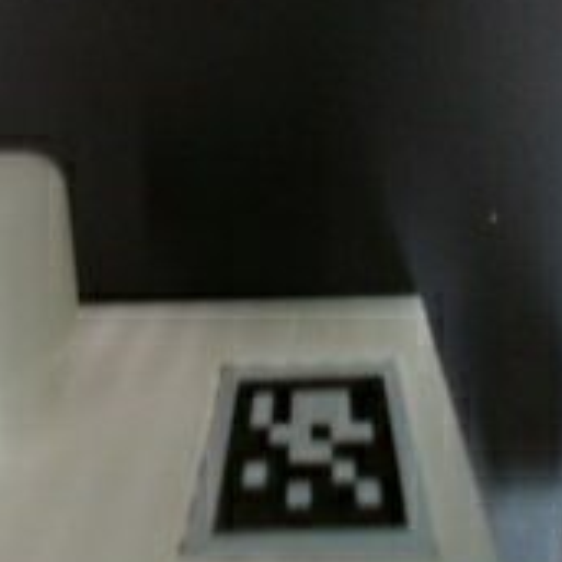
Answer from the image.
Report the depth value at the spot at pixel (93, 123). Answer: 8.4 cm
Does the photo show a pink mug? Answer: No
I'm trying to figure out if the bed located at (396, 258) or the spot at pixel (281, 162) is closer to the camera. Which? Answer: Not in frame
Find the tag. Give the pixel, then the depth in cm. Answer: (313, 451), 6.1 cm
